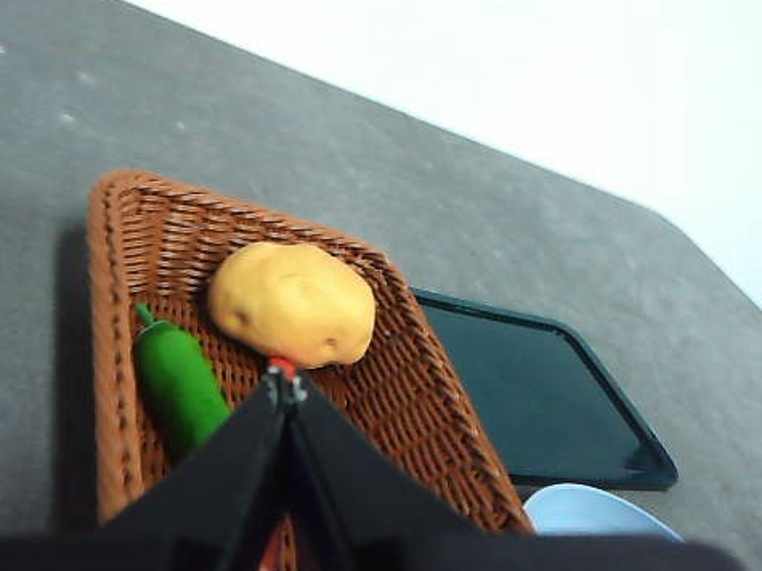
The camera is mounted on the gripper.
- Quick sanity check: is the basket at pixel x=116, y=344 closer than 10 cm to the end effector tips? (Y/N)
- N
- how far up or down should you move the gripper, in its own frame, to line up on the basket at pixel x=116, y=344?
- down 6.1 cm
